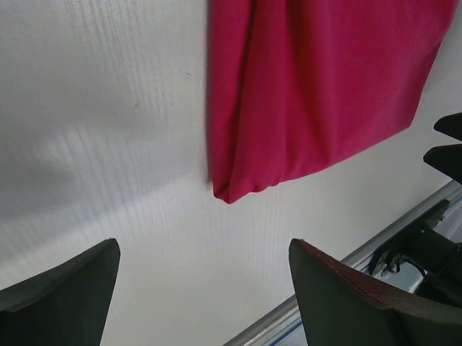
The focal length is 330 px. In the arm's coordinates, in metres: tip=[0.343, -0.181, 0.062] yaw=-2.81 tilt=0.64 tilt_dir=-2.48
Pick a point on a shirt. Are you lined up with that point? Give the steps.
Shirt: pixel (323, 85)
Where the gripper would land if it went straight down: (141, 195)
Offset right in the image ≈ 0.101 m
Offset up in the image ≈ 0.049 m
Image right, in the arm's axes = (cos(yaw), sin(yaw)) = (cos(-2.81), sin(-2.81)) = (-0.946, -0.326)
Image up, in the arm's axes = (-sin(yaw), cos(yaw)) = (0.326, -0.946)
Move = offset right × image right + offset up × image up = 0.101 × (-0.946, -0.326) + 0.049 × (0.326, -0.946) = (-0.080, -0.079) m
Goal = tip + move = (0.343, -0.181) + (-0.080, -0.079) = (0.263, -0.260) m
Length of the move = √((-0.080)² + (-0.079)²) = 0.112 m
Lined up (within 0.02 m)? 0.112 ≥ 0.02, so no
